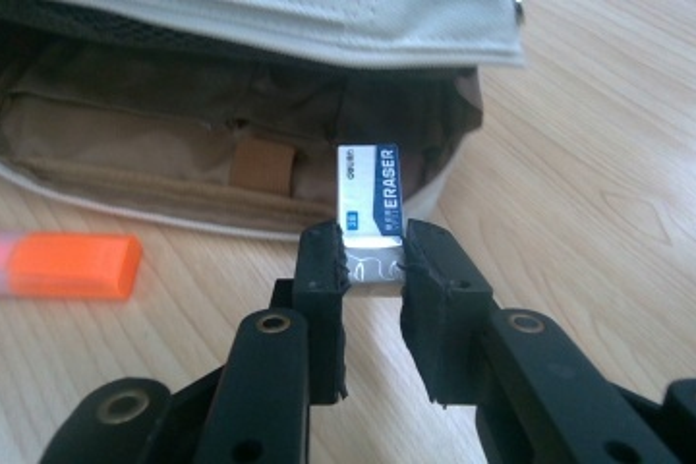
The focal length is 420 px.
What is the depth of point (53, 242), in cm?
15.4
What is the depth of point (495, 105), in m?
0.20
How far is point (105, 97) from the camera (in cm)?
19.6
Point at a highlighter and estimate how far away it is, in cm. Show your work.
Pixel: (51, 265)
Edge pixels: (32, 296), (34, 233)
Apparent size = sqrt((34 - 32)^2 + (296 - 233)^2) = 63 px
Physical size ≈ 2.4 cm
Depth = focal length * physical size / apparent size = 420 * 2.4 / 63 = 16.0 cm
